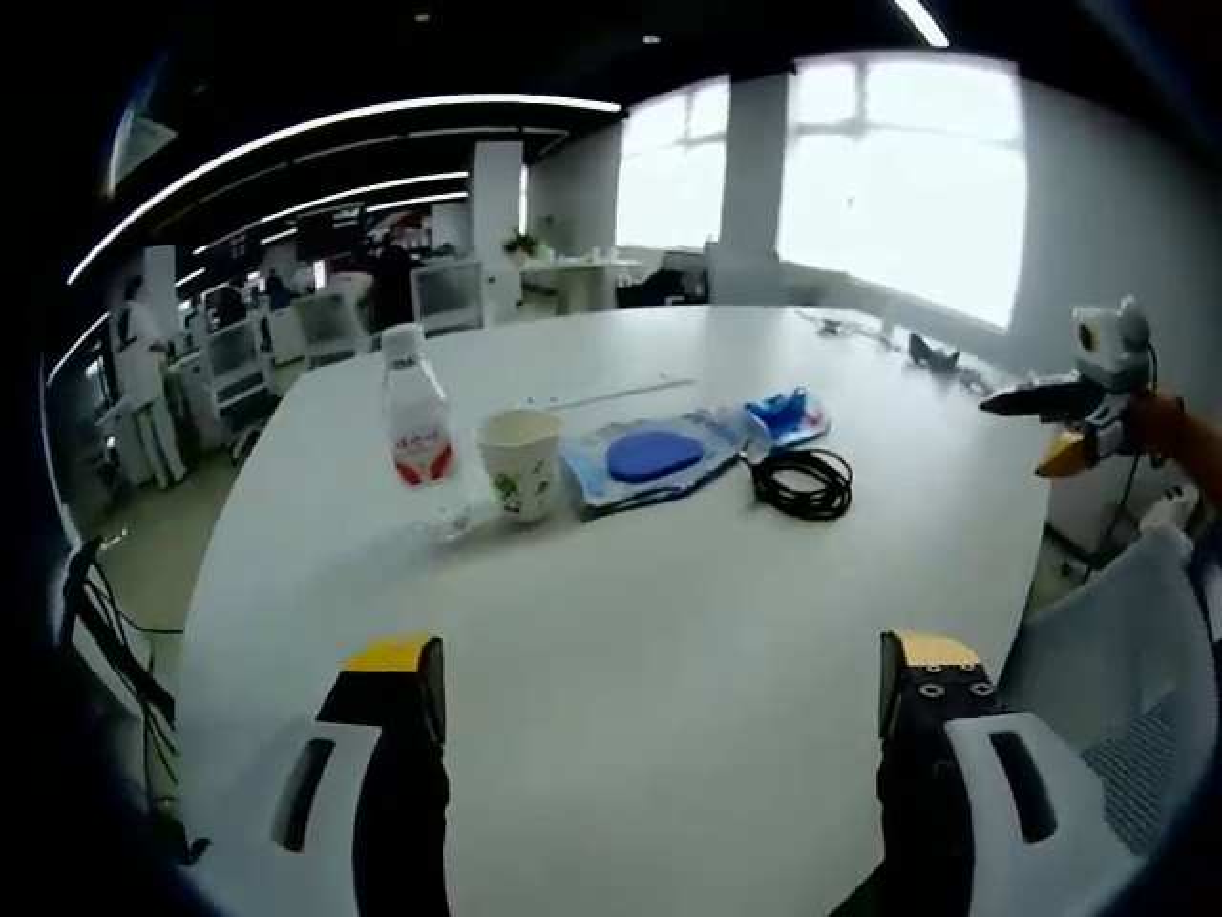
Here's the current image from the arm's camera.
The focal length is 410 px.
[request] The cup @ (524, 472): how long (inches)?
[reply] 3.8 in
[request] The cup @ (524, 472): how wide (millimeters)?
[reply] 59 mm
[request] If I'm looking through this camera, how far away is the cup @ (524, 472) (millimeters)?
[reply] 307 mm
